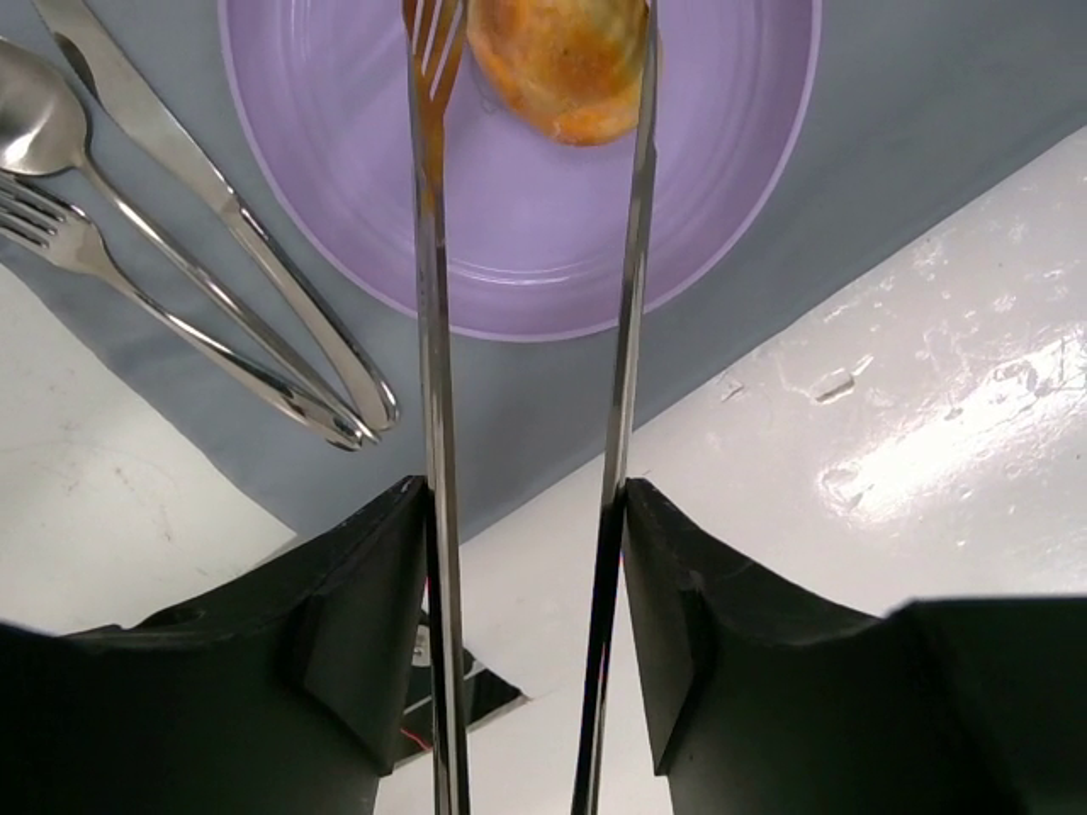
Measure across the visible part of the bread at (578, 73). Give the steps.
Real size ~ 5.2 cm
Edges: (483, 73), (641, 73)
Apparent size = 641 - 483 = 158 px
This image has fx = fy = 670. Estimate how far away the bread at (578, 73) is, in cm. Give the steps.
Distance = focal length * real size / apparent size = 670 * 5.2 / 158 = 22.1 cm
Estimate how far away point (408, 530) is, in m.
0.126
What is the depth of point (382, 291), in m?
0.258
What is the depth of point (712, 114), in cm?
24.1
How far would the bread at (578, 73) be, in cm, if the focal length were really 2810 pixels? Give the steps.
Distance = focal length * real size / apparent size = 2810 * 5.2 / 158 = 92.5 cm
